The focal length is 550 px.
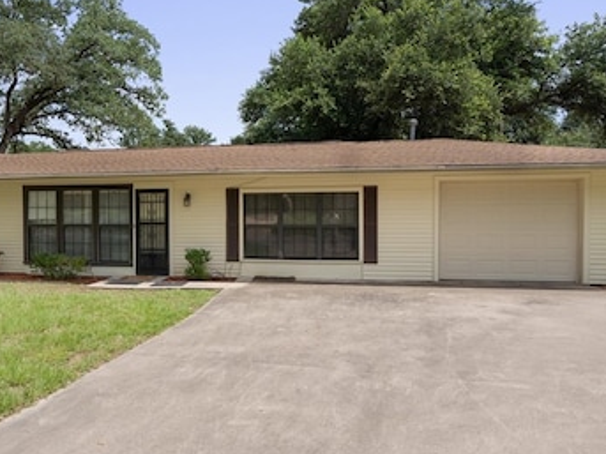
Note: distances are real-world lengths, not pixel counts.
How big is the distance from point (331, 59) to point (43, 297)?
15306 millimetres

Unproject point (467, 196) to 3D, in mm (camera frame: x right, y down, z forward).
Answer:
(3231, -618, 11744)

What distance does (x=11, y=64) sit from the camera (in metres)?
21.5

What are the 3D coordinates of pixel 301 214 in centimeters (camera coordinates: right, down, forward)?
(-8, -26, 1145)

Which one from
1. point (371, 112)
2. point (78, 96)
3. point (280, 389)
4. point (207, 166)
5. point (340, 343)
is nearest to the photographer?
point (280, 389)

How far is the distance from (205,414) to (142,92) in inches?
921

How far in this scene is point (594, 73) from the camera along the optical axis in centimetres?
2306

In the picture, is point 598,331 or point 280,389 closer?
point 280,389

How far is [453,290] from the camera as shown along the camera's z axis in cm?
1030

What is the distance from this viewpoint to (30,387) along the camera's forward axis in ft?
14.4

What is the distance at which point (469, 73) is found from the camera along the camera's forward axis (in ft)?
64.1

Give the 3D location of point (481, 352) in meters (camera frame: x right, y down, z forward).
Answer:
(1.79, 1.28, 6.06)

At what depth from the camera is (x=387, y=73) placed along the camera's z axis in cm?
1896

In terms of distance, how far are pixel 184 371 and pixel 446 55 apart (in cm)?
1832

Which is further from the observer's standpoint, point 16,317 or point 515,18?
point 515,18

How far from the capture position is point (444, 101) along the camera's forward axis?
19.3 m

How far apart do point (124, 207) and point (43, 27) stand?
1576cm

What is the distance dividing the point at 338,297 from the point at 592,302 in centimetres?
379

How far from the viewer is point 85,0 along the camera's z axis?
2429cm

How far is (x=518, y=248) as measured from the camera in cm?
1177

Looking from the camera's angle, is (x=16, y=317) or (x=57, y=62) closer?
(x=16, y=317)

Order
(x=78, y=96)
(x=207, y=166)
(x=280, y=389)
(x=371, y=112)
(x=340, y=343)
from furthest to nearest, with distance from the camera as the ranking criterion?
(x=78, y=96) > (x=371, y=112) > (x=207, y=166) > (x=340, y=343) > (x=280, y=389)

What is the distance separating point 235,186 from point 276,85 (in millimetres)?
11944
